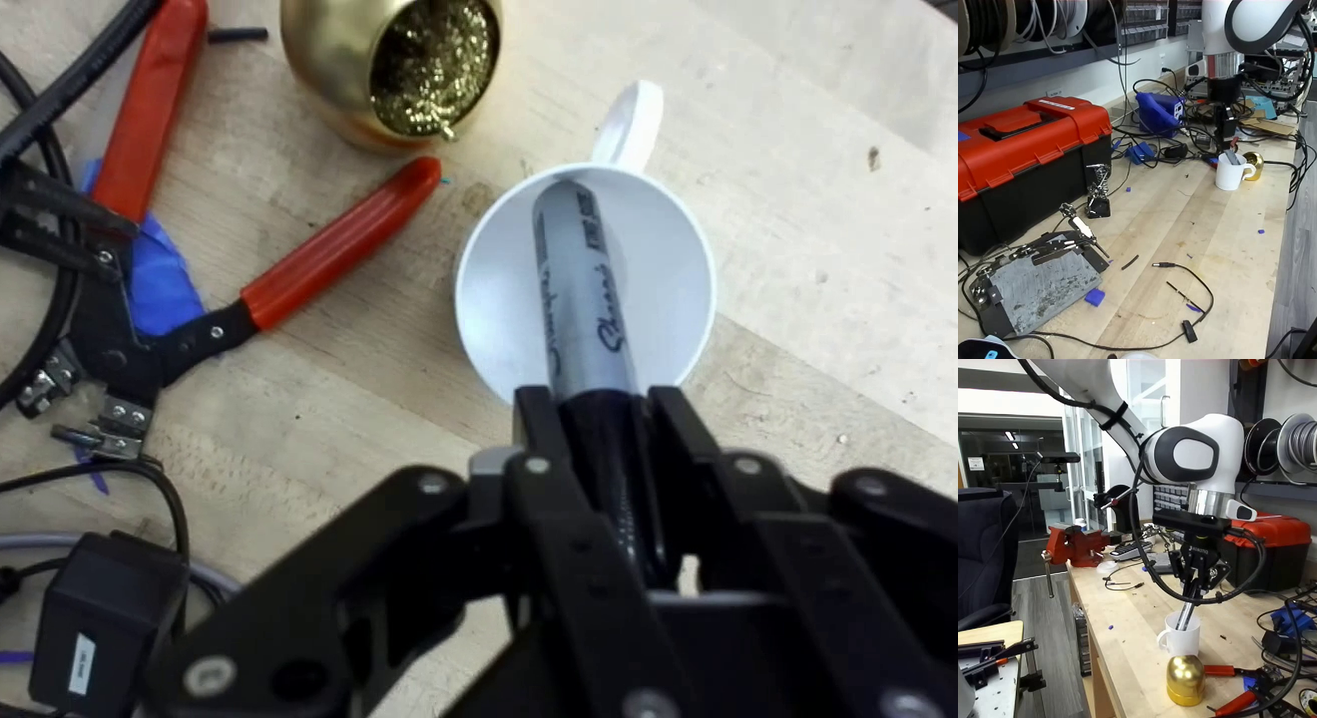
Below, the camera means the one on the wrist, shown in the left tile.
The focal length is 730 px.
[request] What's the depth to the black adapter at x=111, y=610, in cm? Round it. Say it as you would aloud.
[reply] twenty-four centimetres
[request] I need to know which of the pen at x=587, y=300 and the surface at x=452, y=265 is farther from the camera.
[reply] the surface at x=452, y=265
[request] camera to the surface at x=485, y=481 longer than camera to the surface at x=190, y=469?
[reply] nope
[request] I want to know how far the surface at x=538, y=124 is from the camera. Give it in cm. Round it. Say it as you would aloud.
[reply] twenty-seven centimetres
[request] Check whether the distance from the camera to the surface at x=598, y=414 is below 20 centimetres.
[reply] yep
